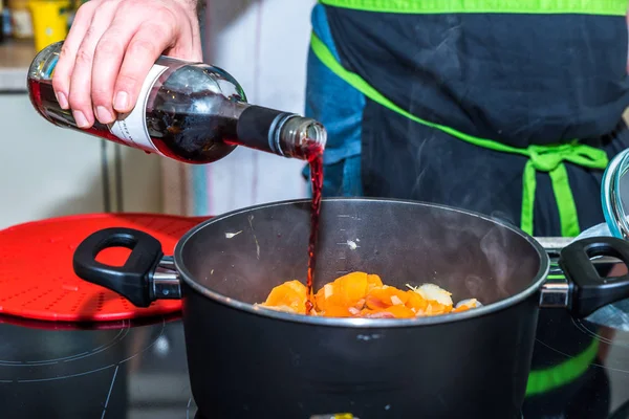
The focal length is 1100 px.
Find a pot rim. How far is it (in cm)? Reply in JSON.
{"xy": [352, 320], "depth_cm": 64.3}
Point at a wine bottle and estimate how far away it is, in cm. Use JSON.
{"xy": [185, 114], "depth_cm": 88.2}
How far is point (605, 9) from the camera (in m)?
1.042
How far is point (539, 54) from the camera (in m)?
1.034
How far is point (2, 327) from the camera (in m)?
0.856
